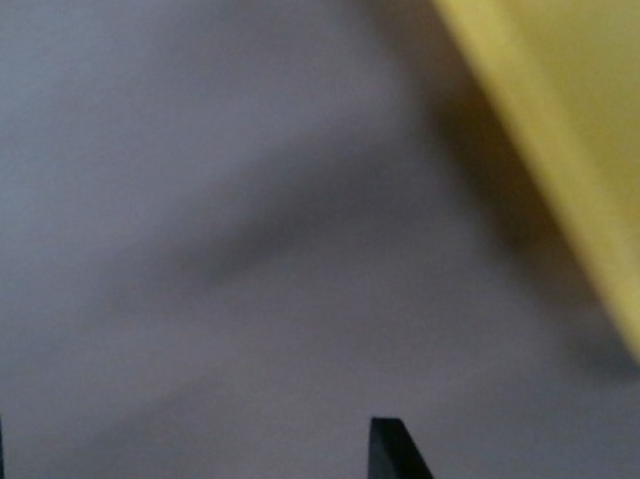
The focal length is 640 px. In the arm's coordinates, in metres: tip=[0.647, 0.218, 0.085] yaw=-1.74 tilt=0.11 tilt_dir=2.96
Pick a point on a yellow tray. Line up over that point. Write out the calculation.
Yellow tray: pixel (524, 134)
Spot straight below the gripper: (203, 307)
Offset right in the picture ≈ 0.107 m
Offset up in the picture ≈ 0.069 m
Picture right, in the arm's axes = (cos(yaw), sin(yaw)) = (cos(-1.74), sin(-1.74)) = (-0.168, -0.986)
Picture up, in the arm's axes = (-sin(yaw), cos(yaw)) = (0.986, -0.168)
Move = offset right × picture right + offset up × picture up = 0.107 × (-0.168, -0.986) + 0.069 × (0.986, -0.168) = (0.050, -0.117) m
Goal = tip + move = (0.647, 0.218) + (0.050, -0.117) = (0.697, 0.101) m
Distance to move = √(0.050² + (-0.117)²) = 0.127 m
Lined up to begin with (within 0.02 m)? 0.127 ≥ 0.02, so no
